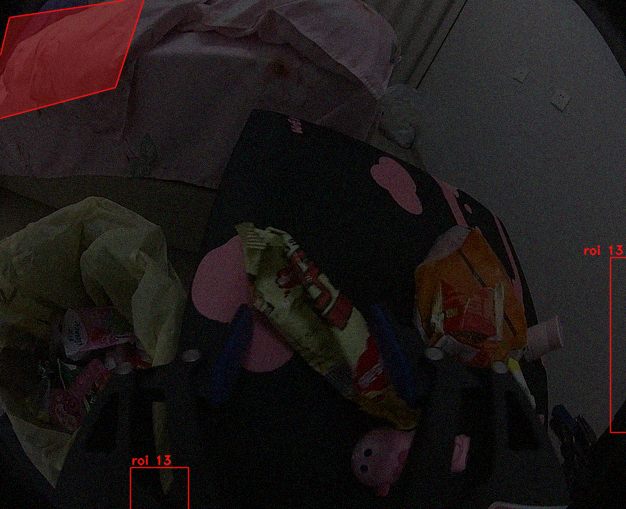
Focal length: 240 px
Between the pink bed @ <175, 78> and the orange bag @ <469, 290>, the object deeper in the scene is the pink bed.
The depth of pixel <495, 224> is 14.1 inches.
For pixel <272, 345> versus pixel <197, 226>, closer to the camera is pixel <272, 345>.
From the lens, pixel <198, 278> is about 5.0 inches away.
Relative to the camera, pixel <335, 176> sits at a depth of 8.7 inches.
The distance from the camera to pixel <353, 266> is 6.8 inches.
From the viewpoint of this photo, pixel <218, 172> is 15.2 inches away.
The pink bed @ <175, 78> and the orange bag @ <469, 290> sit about 16.7 inches from each other.
